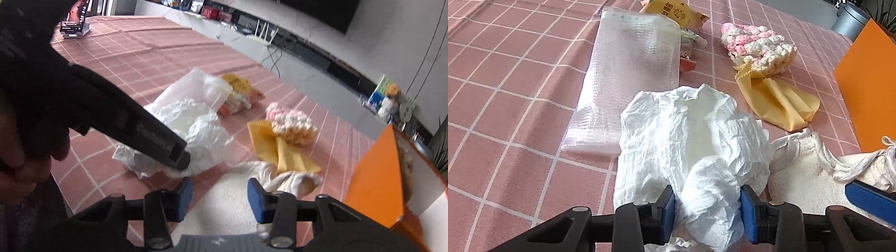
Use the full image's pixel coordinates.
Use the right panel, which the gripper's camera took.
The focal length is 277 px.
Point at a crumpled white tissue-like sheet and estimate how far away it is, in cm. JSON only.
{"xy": [688, 138], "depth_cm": 13.8}
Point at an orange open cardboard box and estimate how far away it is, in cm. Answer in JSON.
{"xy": [891, 108], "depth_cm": 26.4}
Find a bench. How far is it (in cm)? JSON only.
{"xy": [488, 64], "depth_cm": 18.9}
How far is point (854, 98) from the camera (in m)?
0.344
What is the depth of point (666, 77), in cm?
23.2
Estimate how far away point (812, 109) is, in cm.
30.2
